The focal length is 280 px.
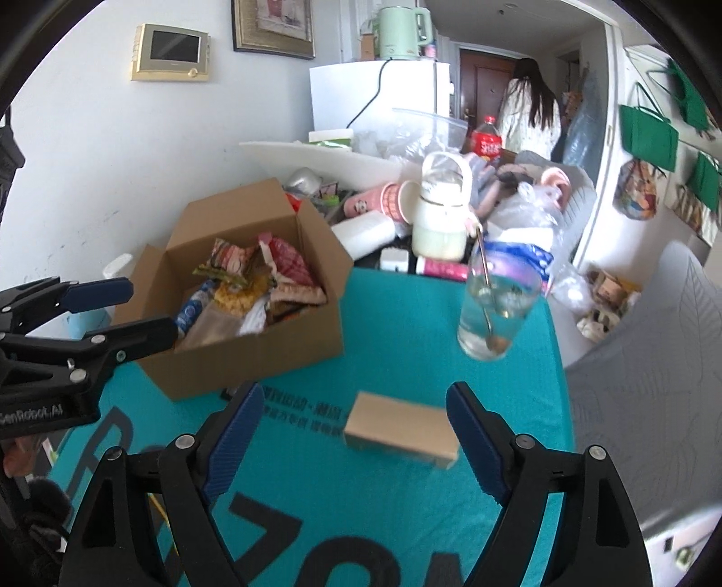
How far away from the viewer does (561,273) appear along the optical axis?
4.605 ft

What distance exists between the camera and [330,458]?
0.233 m

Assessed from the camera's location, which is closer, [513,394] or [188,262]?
[513,394]

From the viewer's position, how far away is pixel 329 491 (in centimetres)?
20.9

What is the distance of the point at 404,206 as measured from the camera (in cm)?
47.9

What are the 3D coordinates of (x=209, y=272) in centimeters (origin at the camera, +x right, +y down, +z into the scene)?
(-21.0, -5.2, 36.1)

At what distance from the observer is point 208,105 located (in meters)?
0.506

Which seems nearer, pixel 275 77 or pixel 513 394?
pixel 513 394

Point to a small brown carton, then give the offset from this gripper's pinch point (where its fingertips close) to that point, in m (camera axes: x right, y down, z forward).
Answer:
(402,429), offset (0.039, 0.066, 0.088)

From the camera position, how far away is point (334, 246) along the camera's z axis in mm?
296

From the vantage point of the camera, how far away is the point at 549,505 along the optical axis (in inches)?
6.50

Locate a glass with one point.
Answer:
(497, 312)

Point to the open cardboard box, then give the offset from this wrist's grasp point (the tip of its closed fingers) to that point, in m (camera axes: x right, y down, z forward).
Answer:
[271, 357], offset (-0.089, 0.015, 0.153)

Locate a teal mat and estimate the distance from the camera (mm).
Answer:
(406,325), 359 mm

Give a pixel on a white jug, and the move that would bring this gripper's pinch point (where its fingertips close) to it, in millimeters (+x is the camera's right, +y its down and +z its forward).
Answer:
(440, 221), offset (133, -172, 278)

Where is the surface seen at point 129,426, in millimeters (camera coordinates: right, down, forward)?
(-288, 150, 243)

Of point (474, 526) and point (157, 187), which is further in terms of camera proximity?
point (157, 187)

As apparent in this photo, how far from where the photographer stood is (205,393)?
28.8cm

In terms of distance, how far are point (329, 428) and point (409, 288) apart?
241 millimetres

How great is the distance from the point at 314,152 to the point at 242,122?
0.393m

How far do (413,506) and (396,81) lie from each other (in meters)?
1.069

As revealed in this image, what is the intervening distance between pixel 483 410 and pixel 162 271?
44.0 centimetres
